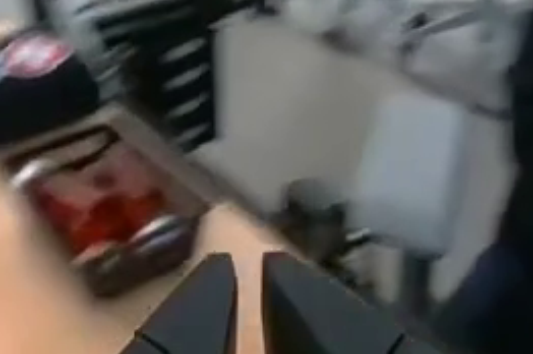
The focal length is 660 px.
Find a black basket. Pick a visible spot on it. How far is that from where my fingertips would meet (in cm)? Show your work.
Where the fingertips would meet: at (250, 275), depth ≈ 11.0 cm
Black basket: at (157, 39), depth ≈ 87.8 cm
Forward = object depth - fingertip depth = 87.8 - 11.0 = 76.8 cm
Right of the fingertips ≈ -5.2 cm
Down from the fingertips ≈ -18.0 cm
Total distance = sqrt(forward^2 + right^2 + down^2) = sqrt(76.8^2 + (-5.2)^2 + (-18.0)^2) = 79.1 cm
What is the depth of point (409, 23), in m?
3.209
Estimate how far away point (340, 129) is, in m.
2.472
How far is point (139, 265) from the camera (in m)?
0.460
